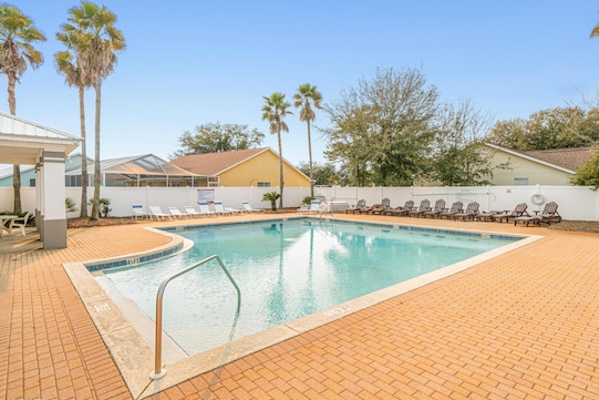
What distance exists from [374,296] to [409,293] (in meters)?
0.61

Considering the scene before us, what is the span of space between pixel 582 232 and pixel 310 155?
53.1 ft

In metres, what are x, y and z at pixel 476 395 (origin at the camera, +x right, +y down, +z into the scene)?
(1.41, 1.55, 2.54)

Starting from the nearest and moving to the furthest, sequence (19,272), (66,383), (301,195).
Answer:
(66,383) → (19,272) → (301,195)

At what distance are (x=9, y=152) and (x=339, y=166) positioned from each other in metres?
16.6

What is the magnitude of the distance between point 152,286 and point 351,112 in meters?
16.4

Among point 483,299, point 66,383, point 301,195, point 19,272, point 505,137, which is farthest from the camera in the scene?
point 505,137

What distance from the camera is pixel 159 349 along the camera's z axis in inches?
118

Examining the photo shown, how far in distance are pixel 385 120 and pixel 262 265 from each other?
13.9m

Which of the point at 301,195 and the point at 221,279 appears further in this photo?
the point at 301,195

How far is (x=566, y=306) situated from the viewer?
439cm

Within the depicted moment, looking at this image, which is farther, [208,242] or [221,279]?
[208,242]

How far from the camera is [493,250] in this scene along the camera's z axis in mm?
8047

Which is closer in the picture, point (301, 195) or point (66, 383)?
point (66, 383)

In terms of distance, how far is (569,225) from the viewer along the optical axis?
12102 mm

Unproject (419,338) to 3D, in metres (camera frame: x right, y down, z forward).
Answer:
(1.33, 1.53, 3.56)

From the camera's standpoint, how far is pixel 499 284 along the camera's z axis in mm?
5459

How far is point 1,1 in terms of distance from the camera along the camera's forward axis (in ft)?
45.2

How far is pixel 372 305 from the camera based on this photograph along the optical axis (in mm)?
4622

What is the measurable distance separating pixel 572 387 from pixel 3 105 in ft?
67.5

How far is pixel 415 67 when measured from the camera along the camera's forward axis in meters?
18.7

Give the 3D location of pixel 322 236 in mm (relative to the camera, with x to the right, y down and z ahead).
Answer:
(975, 1463, 13112)

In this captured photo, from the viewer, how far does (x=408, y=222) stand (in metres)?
15.1
